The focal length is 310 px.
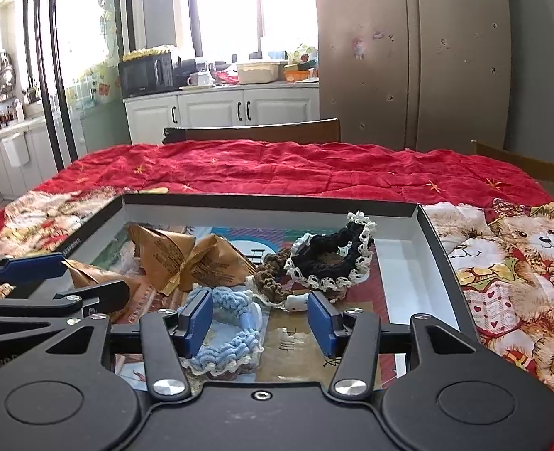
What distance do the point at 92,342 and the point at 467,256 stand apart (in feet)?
0.987

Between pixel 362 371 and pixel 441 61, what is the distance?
1.415 m

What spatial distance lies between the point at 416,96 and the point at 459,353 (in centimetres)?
136.2

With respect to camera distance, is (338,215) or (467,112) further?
(467,112)

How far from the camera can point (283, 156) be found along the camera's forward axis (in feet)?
1.699

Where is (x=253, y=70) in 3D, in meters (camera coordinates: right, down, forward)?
(-0.131, -0.927, 1.689)

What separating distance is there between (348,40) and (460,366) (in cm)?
136.3

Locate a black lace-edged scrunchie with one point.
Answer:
(329, 251)

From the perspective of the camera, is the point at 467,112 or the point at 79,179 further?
the point at 467,112

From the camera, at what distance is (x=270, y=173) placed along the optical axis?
44.2 centimetres

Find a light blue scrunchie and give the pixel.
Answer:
(230, 334)

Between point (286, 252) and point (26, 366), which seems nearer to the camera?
point (26, 366)

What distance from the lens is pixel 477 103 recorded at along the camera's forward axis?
1.091m

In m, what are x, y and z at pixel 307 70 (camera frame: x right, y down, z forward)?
(0.192, -0.925, 1.688)

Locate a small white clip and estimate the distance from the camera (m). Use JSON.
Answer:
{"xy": [296, 302], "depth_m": 0.201}

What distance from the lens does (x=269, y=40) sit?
186.3 centimetres

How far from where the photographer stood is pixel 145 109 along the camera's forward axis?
1864 mm

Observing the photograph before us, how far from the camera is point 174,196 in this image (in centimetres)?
31.4

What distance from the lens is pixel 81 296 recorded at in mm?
140

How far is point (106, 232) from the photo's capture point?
293 millimetres
